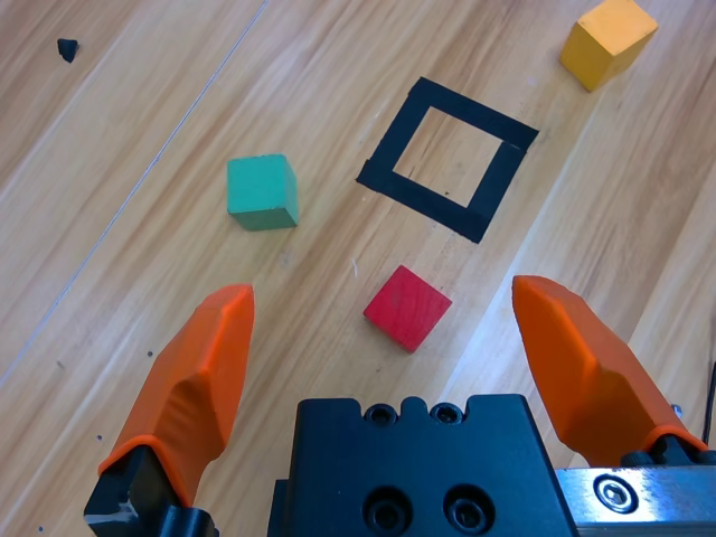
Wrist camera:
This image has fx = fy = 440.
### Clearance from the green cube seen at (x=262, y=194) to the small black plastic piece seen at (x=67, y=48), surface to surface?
About 21.2 cm

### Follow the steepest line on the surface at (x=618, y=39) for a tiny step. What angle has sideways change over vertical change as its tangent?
About 89°

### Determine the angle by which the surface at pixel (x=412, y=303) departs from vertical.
About 89°

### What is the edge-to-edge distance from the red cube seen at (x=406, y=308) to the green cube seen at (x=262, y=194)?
About 8.3 cm

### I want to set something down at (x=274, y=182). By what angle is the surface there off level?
About 1°

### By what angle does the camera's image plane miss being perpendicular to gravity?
About 14°

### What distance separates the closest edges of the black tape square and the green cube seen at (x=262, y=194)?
About 4.5 cm

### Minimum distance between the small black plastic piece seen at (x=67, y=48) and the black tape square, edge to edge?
About 28.2 cm

